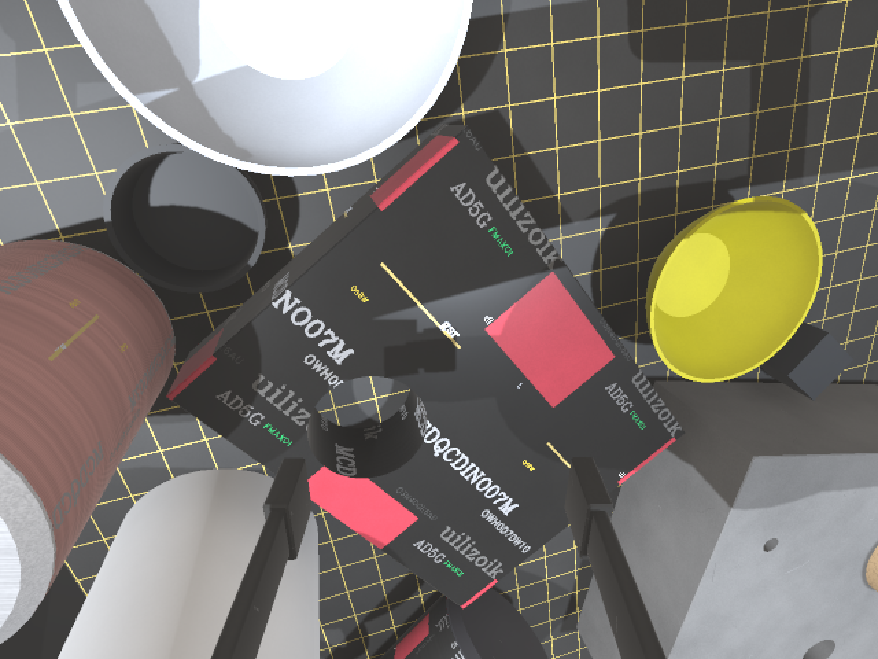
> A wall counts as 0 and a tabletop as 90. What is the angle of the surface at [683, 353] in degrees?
32°.
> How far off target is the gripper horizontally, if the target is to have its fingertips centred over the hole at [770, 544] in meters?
0.186 metres.
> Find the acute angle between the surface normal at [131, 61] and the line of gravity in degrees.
65°.
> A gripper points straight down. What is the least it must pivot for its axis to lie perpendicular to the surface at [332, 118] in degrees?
55°.
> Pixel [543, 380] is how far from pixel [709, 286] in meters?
0.101 metres.
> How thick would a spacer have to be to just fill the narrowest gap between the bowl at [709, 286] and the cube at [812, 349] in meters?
0.030 metres.
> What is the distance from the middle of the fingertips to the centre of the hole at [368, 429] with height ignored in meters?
0.027 metres.
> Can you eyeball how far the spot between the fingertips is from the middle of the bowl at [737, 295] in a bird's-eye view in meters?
0.142 metres.
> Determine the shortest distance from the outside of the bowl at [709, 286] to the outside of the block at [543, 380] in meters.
0.009 metres.
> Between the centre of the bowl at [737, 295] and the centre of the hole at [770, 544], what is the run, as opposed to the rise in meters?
0.113 metres.
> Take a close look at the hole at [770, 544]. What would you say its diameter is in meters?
0.008 metres.
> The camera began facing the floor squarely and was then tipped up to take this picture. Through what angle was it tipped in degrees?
26°.
